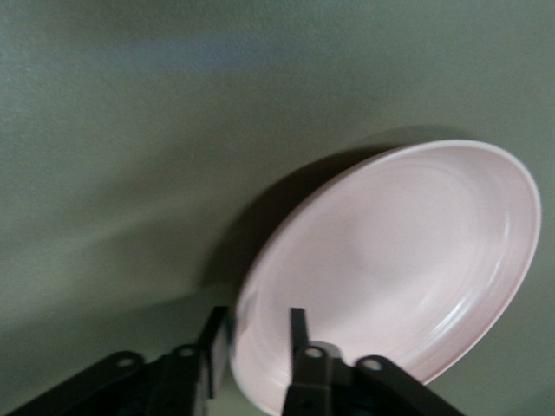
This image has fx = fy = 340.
The depth of the pink plate at pixel column 390, row 259 is nineteen centimetres.
From where the picture was taken, the spot at pixel column 290, row 16 is about twelve centimetres away.
Looking through the camera, the spot at pixel column 45, row 191 is about twelve centimetres away.
Between the spot at pixel column 512, row 180 and the spot at pixel column 138, row 200, the one closer to the camera is the spot at pixel column 138, row 200.
The spot at pixel column 453, row 182 has a depth from the camera of seventeen centimetres.
